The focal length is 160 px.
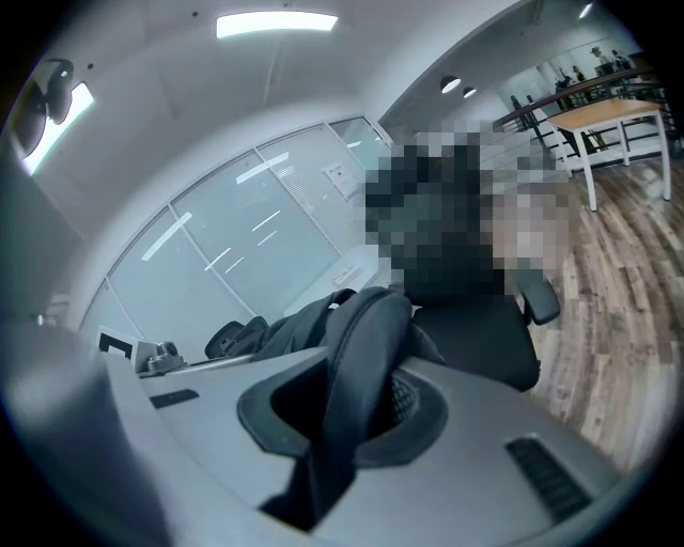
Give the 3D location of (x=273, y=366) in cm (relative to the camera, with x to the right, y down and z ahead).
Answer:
(-3.9, 5.1, 7.3)

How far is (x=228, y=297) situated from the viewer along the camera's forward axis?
4.176ft

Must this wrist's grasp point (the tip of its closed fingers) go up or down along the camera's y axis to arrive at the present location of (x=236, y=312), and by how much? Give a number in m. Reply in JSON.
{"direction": "down", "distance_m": 0.338}

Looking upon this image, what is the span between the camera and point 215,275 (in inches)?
48.52

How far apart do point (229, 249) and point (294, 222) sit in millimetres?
695

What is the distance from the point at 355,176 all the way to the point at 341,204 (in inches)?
19.79

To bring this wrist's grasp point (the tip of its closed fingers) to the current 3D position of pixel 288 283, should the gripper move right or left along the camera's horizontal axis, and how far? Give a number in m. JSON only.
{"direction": "left", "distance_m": 0.579}

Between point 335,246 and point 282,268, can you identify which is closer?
point 282,268

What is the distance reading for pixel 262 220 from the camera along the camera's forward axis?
1.453 meters

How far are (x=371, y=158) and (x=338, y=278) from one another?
2.166 meters

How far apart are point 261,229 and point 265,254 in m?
0.260

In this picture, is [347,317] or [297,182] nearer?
[347,317]

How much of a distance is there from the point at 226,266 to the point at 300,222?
0.856m

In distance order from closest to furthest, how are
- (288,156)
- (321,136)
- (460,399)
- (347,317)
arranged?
(460,399), (347,317), (288,156), (321,136)

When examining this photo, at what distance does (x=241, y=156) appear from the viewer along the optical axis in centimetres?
135.3

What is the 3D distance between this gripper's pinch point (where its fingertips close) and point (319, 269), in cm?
160.2

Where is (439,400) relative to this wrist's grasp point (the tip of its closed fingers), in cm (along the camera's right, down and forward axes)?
(4.4, -0.1, -5.8)

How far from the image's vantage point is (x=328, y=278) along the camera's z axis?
4.581 feet

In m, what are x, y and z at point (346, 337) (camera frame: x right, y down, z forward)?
(0.000, 0.040, 0.093)

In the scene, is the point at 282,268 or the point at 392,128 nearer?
the point at 282,268

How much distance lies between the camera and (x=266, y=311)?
1.426m

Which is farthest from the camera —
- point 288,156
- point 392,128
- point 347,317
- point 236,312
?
point 392,128

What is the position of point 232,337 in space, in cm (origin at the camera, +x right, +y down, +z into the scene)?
(-65.0, 37.8, 76.1)

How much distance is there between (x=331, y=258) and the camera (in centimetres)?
175.1

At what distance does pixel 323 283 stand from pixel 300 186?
1.131 metres

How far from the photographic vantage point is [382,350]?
83 millimetres

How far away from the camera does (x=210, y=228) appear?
1.225 metres
